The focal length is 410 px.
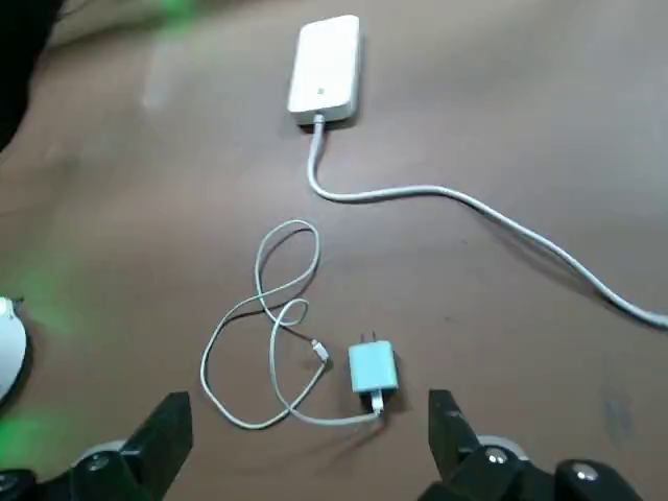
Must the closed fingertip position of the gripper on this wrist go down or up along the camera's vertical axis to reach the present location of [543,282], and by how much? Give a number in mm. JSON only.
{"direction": "up", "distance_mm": 26}

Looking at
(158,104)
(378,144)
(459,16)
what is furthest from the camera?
(158,104)

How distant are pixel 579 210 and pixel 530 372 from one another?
17.4 cm

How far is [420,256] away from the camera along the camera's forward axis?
438mm

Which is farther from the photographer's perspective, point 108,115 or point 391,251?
point 108,115

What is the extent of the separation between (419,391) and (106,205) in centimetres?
54.0

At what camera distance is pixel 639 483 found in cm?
30.6

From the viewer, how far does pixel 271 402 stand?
41.8 centimetres

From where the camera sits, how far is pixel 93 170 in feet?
2.211

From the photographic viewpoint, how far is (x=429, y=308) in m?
0.412

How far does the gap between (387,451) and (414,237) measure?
8.61 inches

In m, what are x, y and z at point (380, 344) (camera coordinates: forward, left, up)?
(0.386, -0.043, -0.088)

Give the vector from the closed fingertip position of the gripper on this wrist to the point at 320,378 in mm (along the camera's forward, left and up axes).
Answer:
(259, 6, -75)

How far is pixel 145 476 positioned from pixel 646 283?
418mm

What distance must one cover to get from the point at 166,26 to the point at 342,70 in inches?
18.54

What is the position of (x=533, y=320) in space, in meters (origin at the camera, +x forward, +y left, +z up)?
(0.377, -0.186, -0.064)

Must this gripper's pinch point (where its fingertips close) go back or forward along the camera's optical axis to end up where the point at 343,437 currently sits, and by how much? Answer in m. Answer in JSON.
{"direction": "forward", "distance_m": 0.227}

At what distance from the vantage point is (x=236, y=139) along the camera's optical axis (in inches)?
23.68

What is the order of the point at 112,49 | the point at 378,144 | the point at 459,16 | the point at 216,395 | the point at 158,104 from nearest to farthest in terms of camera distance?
1. the point at 216,395
2. the point at 378,144
3. the point at 459,16
4. the point at 158,104
5. the point at 112,49

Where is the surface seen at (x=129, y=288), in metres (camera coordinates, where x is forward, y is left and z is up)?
(0.541, 0.276, -0.049)

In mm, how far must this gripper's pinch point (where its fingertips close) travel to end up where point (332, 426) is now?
261

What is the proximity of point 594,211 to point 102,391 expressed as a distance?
586 mm

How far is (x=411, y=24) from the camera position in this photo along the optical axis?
59.7 cm

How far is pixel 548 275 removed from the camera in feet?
1.280

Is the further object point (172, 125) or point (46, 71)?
point (46, 71)

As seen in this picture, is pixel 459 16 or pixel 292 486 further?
pixel 459 16

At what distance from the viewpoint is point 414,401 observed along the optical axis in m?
0.378
